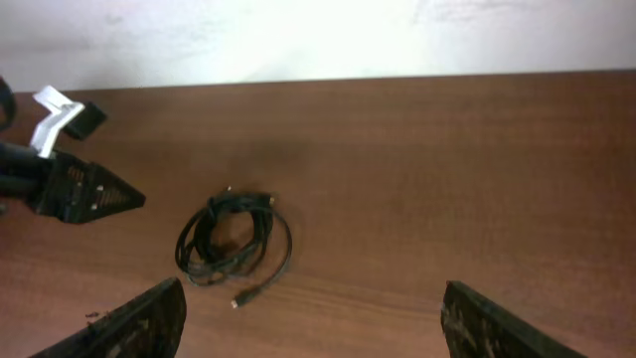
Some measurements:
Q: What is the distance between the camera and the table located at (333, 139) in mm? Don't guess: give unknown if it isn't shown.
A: 578 millimeters
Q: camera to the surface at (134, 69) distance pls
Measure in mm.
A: 718 millimeters
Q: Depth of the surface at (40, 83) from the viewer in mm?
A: 824 millimeters
